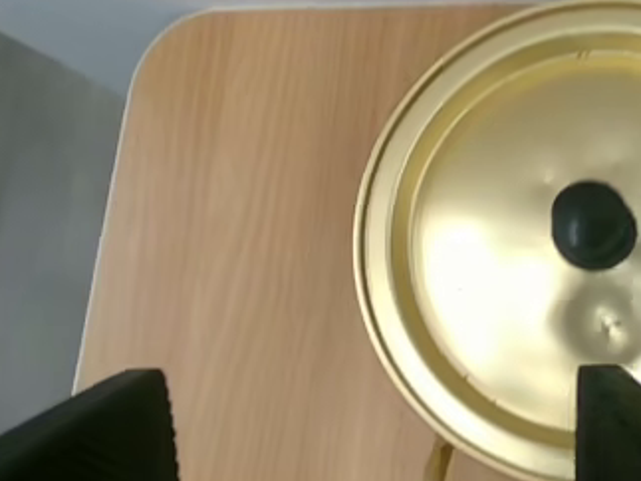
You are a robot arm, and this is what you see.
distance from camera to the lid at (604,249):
228 mm
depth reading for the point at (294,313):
372 mm
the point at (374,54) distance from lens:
381 mm
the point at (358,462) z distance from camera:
346 mm
